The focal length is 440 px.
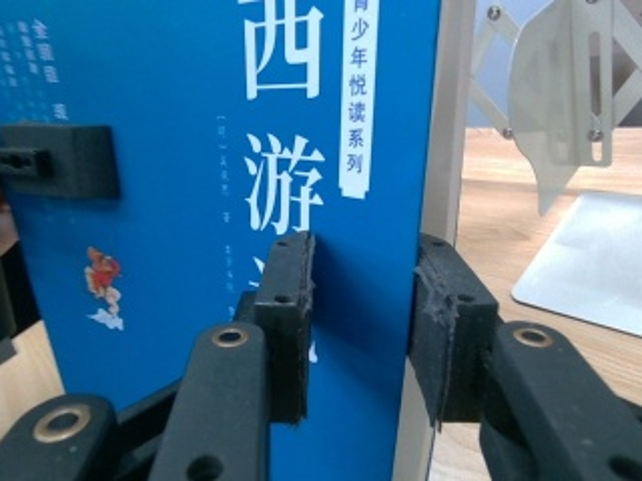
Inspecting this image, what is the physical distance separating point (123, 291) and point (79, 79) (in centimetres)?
8.2

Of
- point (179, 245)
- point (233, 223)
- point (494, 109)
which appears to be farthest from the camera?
point (494, 109)

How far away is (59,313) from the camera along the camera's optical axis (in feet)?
0.69

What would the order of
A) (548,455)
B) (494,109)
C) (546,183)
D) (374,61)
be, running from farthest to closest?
(494,109)
(546,183)
(374,61)
(548,455)

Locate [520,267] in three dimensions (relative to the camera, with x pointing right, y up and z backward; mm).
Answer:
(140, -19, -305)

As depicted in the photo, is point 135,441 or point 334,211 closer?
point 135,441

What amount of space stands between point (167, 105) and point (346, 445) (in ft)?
0.38

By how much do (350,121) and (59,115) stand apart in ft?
0.43

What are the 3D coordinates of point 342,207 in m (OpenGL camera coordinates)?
(0.005, 0.007, -0.095)

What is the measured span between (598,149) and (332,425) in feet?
1.06

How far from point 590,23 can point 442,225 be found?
267 millimetres

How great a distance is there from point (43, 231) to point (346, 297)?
0.16m

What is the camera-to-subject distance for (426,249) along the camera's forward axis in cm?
9.3

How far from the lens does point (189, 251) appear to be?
143 mm

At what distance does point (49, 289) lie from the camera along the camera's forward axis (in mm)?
208

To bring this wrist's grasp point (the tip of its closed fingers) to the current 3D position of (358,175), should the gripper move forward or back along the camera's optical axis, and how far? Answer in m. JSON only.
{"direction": "back", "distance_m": 0.021}

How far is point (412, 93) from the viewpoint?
81 millimetres

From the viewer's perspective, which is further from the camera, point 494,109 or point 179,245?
point 494,109

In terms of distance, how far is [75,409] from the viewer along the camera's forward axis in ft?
0.18

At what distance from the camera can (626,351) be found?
229 millimetres

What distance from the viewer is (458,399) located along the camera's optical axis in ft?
0.25

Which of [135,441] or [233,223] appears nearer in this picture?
[135,441]

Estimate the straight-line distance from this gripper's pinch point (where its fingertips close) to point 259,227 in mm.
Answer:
27

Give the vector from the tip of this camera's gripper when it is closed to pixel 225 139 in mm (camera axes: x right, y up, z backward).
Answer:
(-34, 34, -4)

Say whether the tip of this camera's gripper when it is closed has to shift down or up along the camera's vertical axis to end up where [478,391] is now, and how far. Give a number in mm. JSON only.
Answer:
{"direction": "down", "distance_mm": 20}

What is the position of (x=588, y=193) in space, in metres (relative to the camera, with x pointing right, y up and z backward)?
(0.212, 0.037, -0.343)

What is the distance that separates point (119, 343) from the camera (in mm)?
191
